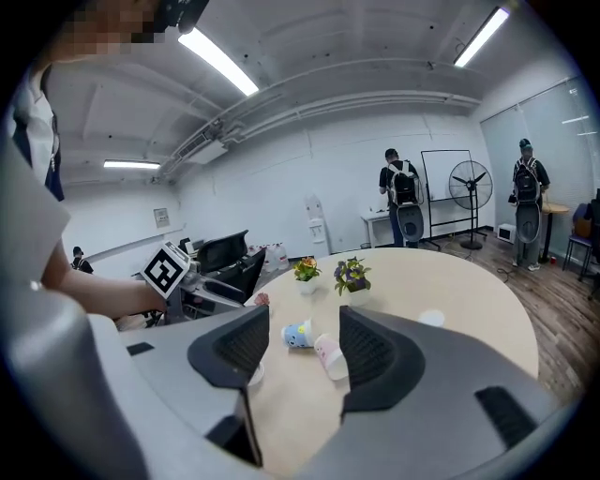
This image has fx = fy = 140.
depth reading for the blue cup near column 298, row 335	0.3 m
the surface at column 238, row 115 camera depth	2.1 m
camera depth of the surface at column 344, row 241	2.7 m
